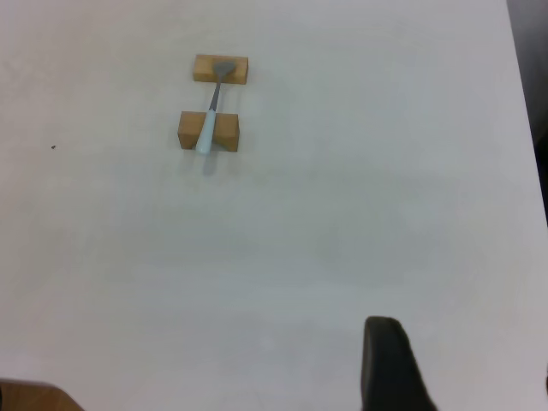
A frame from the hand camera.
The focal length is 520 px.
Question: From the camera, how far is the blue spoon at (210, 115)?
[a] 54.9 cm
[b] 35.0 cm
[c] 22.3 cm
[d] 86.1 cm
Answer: [a]

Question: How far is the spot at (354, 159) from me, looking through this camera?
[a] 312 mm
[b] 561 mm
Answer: [b]

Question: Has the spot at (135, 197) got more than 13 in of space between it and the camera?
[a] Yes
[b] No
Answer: [a]

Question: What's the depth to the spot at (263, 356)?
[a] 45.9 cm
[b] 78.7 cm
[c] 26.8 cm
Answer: [a]

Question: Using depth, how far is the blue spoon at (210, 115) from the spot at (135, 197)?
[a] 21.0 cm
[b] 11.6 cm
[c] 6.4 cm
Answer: [b]

